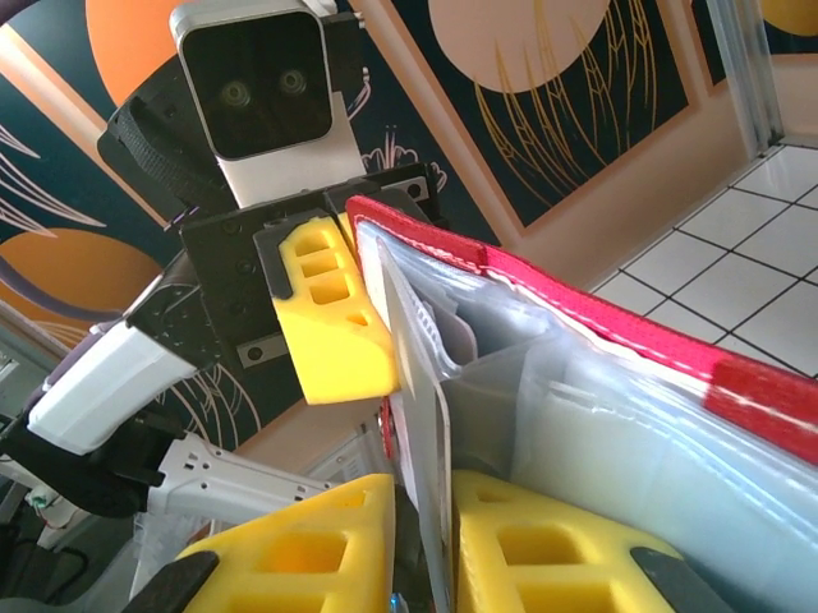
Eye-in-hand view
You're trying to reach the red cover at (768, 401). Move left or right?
right

